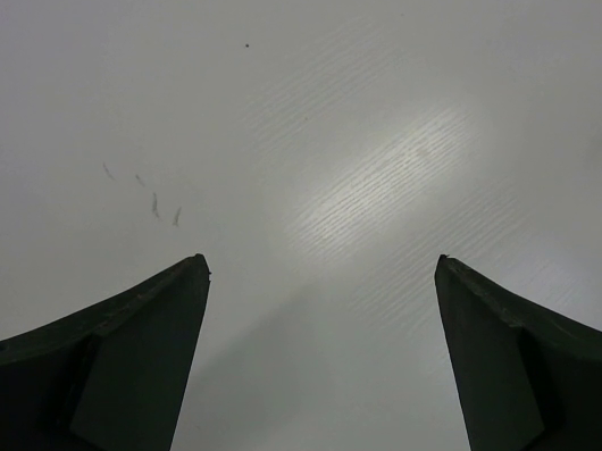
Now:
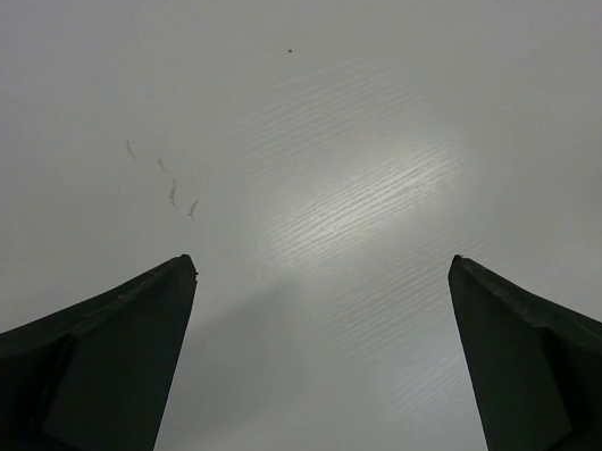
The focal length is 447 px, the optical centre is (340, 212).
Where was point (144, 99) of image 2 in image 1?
[112, 120]
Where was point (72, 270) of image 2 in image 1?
[72, 294]
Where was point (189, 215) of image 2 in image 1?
[173, 224]
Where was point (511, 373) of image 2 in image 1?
on the gripper
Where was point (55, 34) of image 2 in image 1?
[17, 73]
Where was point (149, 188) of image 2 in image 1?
[131, 204]
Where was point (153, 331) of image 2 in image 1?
on the gripper
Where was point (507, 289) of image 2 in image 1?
on the gripper
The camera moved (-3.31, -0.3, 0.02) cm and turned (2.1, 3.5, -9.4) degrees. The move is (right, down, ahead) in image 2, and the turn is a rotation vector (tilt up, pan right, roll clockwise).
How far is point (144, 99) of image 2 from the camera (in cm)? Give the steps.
In image 1: (112, 120)
Lens distortion: small
Corrected for the turn = (112, 120) rotated by (-2.1, -3.5, 9.4) degrees = (96, 95)
Shift in x = 96 − 144 = -48 px
Pixels from centre = 96 − 340 = -244 px
Depth = (focal length × move right − pixels from centre × move ahead) ÷ shift = (447 × (-3.31) − (-244) × 0.02) ÷ (-48) = (-1479.57 − (-4.88)) ÷ (-48) = -1474.69 ÷ (-48) = 30.7 cm
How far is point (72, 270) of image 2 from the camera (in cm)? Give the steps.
In image 1: (72, 294)
Lens distortion: small
Corrected for the turn = (72, 294) rotated by (-2.1, -3.5, 9.4) degrees = (20, 265)
Shift in x = 20 − 72 = -52 px
Pixels from centre = 20 − 340 = -320 px
Depth = (focal length × move right − pixels from centre × move ahead) ÷ shift = (447 × (-3.31) − (-320) × 0.02) ÷ (-52) = (-1479.57 − (-6.4)) ÷ (-52) = -1473.17 ÷ (-52) = 28.3 cm
